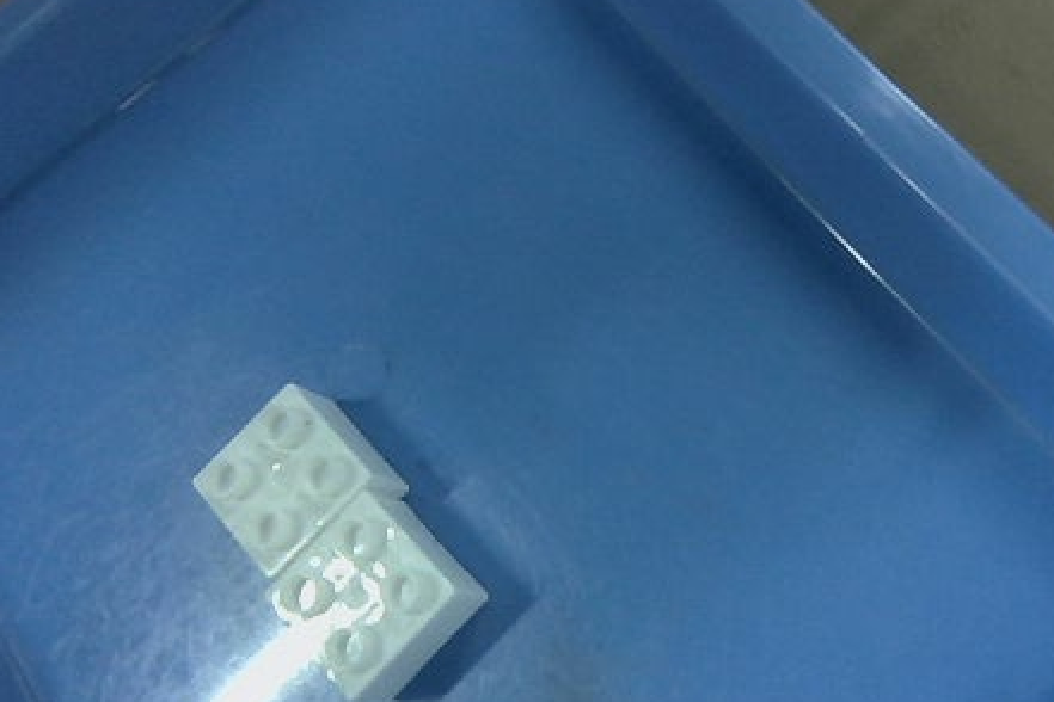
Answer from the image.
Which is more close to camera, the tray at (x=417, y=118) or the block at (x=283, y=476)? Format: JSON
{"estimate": "block"}
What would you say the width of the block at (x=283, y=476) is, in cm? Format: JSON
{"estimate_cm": 3.4}
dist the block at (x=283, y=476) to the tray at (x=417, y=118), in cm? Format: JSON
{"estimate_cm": 10.0}
